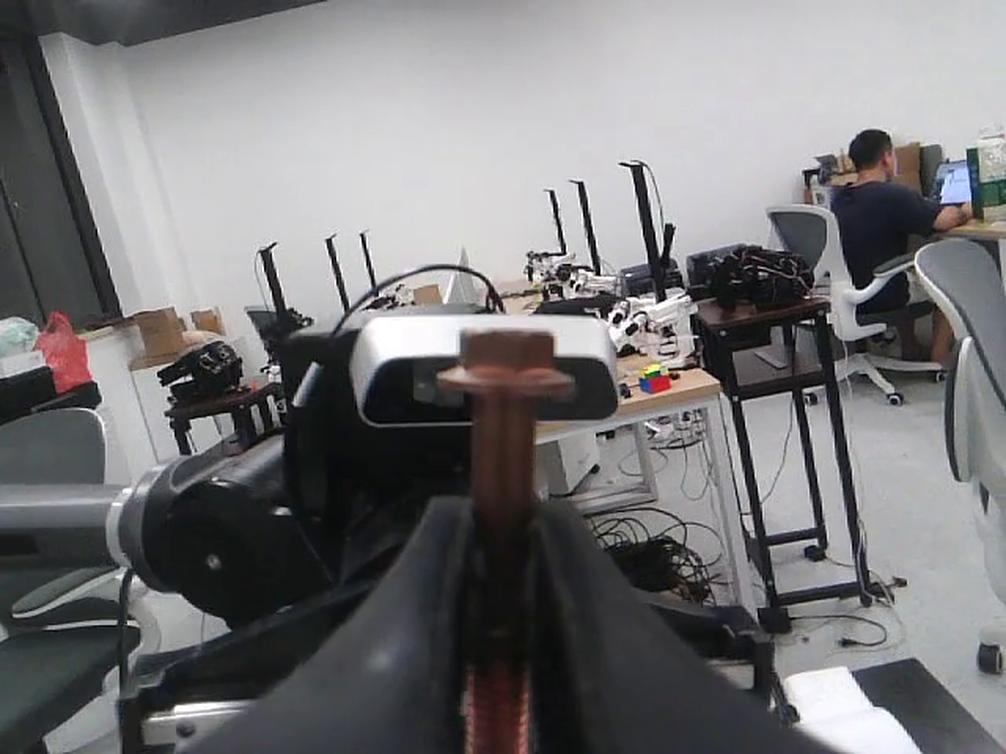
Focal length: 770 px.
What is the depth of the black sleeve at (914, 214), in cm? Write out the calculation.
Actual size: about 18.5 cm
Opposite edges: (894, 204), (933, 224)
Apparent size = sqrt((933 - 894)^2 + (224 - 204)^2) = 44 px
Distance = focal length * actual size / apparent size = 770 * 18.5 / 44 = 323.8 cm
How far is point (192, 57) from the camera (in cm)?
492.6
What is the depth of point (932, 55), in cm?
451.4
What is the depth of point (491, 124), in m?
4.84
